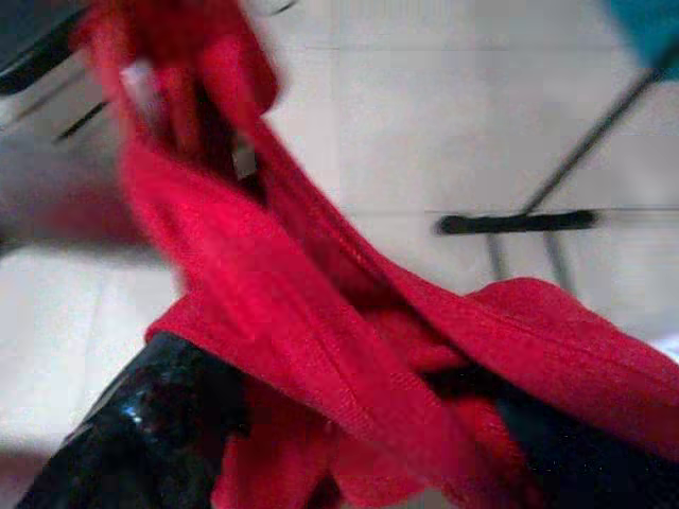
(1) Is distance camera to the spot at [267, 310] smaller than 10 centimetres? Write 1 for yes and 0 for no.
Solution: 1
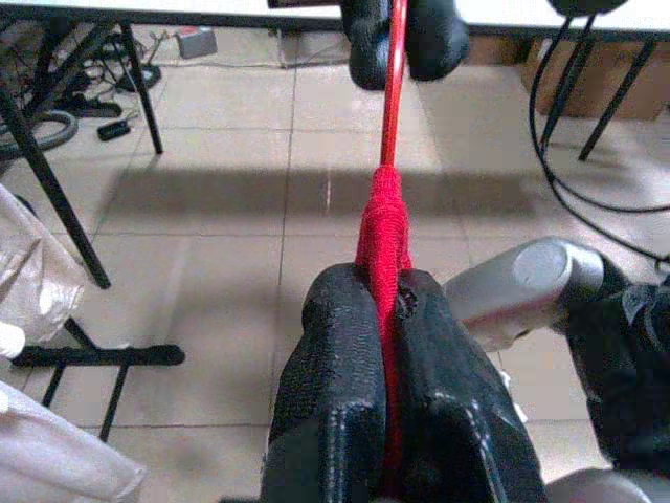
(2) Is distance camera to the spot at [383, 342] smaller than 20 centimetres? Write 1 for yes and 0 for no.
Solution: 1
